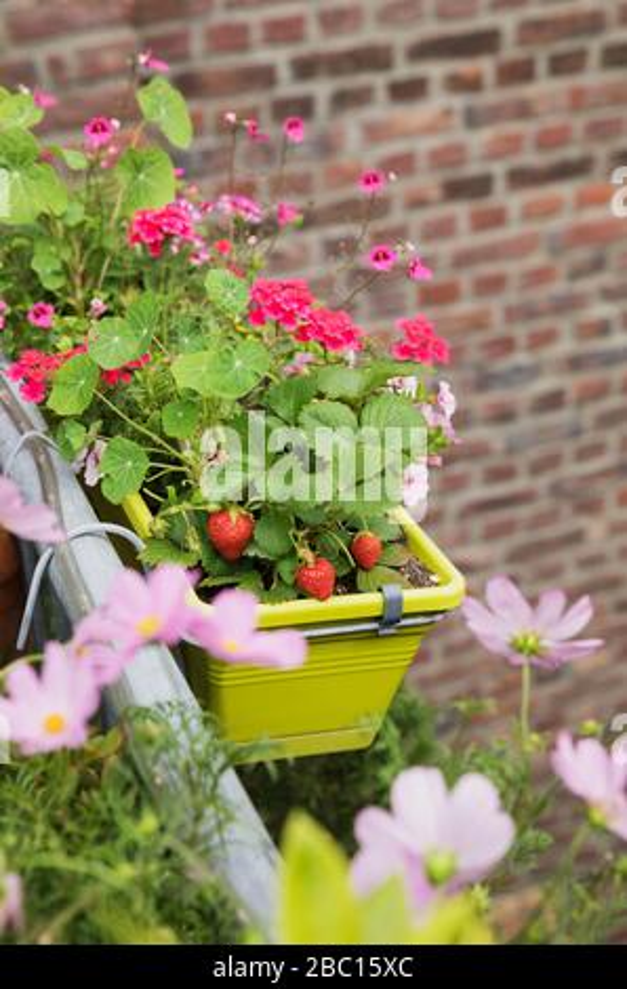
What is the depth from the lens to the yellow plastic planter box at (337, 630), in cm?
204.5
